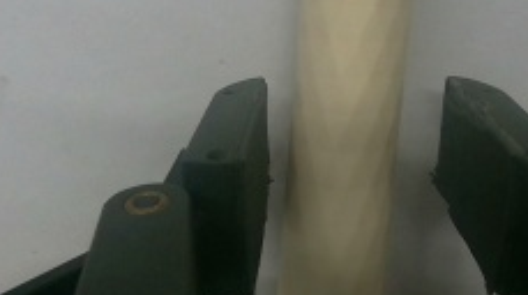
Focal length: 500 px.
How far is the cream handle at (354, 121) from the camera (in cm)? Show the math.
Real span ≈ 1.9 cm
Edges: (294, 116), (398, 125)
Span in pixels = √((398 − 294)² + (125 − 116)²) = 104 px
Depth = focal length × real span / span in pixels = 500 × 1.9 / 104 = 9.1 cm
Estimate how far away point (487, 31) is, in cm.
11.3
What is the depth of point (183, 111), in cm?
11.3
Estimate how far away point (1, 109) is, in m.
0.114
